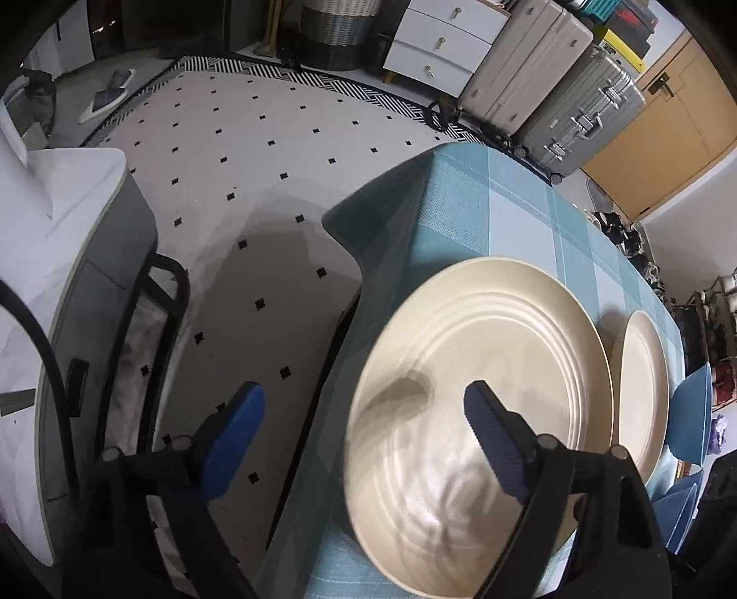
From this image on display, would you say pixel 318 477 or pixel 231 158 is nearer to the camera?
pixel 318 477

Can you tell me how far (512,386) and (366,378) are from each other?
3.84 inches

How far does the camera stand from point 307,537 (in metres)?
0.107

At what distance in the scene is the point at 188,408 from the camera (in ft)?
1.420

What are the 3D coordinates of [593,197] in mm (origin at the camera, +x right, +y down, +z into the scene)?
(1425, -677, 1253)

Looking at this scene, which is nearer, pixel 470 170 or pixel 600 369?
pixel 600 369

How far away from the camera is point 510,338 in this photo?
0.490 ft

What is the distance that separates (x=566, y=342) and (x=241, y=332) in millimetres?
518

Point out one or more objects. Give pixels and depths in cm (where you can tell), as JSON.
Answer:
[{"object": "teal checked tablecloth", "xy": [484, 208], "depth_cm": 18.6}, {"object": "larger cream plate", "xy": [645, 392]}]

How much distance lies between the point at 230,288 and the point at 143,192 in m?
0.416

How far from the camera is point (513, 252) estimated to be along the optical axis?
7.11 inches

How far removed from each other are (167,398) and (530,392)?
1.889 ft

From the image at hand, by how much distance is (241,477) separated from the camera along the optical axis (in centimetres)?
42.1

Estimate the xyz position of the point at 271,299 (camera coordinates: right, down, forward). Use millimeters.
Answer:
(-191, -11, 545)

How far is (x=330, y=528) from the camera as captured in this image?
9.9cm

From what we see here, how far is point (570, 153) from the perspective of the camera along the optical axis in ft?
2.922

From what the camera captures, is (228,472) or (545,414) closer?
(228,472)

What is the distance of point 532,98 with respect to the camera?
29.96 inches
